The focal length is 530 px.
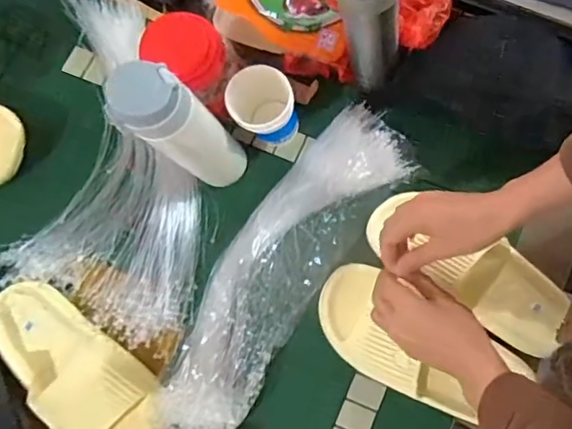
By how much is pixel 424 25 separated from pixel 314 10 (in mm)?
129

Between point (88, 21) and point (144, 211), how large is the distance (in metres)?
0.277

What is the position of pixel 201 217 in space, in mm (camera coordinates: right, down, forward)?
(-99, 2, 707)

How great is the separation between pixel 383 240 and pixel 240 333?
0.220 m

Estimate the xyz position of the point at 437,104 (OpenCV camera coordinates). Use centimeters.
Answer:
(19.8, -14.3, 65.4)

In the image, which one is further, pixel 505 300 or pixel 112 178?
pixel 112 178

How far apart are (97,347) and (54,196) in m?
0.209

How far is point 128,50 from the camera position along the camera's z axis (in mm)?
746

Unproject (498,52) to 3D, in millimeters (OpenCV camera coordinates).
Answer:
(258, -197, 593)

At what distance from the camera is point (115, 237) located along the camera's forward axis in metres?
0.713

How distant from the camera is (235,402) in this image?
60.6cm

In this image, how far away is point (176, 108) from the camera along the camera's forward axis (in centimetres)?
49.4

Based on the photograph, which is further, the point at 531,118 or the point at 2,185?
the point at 2,185

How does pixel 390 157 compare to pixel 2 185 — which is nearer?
pixel 390 157

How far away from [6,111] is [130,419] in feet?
1.302

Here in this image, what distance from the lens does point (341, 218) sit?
0.650 meters

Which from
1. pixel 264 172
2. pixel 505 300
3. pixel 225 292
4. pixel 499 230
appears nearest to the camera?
pixel 499 230

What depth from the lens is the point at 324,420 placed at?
623mm

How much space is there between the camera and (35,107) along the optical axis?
738 mm

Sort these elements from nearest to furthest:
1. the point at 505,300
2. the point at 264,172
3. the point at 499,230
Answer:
the point at 499,230 → the point at 505,300 → the point at 264,172

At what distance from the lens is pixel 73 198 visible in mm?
730

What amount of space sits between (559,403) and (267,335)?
348mm

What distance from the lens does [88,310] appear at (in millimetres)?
694
